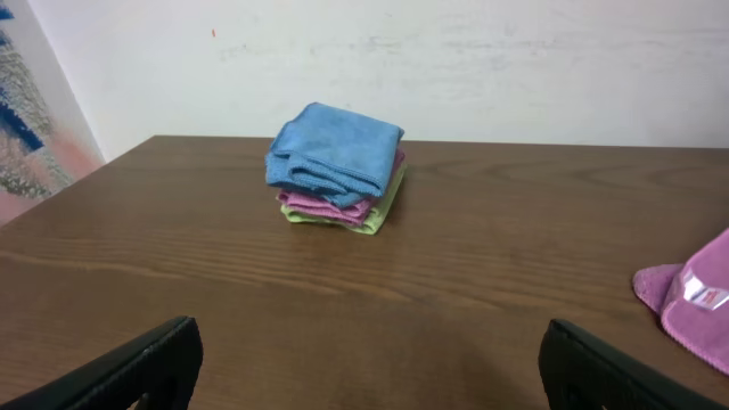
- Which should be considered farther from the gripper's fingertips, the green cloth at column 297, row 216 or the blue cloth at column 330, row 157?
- The green cloth.
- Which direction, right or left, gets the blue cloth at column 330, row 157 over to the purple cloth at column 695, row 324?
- Right.
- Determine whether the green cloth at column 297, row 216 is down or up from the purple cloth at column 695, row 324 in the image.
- Up.
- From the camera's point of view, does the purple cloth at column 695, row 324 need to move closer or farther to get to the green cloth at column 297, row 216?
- Farther.
